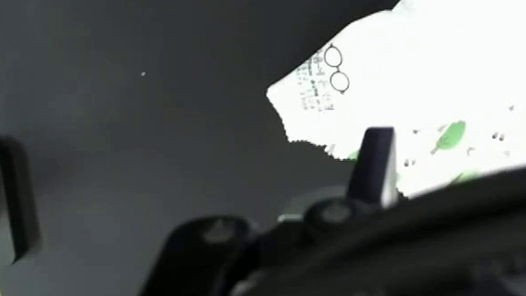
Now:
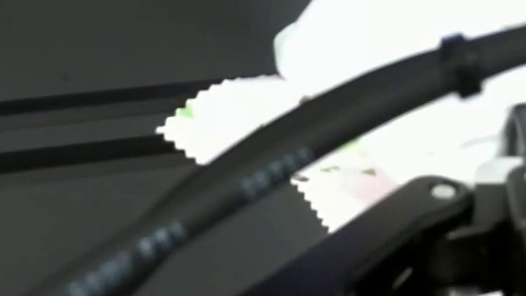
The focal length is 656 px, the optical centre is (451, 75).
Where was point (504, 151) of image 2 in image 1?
moved
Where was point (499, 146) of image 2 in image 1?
moved
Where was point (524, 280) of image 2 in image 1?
on the gripper
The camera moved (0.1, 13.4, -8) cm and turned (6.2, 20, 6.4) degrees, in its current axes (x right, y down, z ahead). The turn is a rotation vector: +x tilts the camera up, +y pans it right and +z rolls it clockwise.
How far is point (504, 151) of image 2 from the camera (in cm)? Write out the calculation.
Same point in image 1: it moved, so can't triangulate
Depth ≈ 16.6 cm
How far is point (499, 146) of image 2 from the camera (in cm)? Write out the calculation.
Same point in image 1: it moved, so can't triangulate
Depth ≈ 16.8 cm
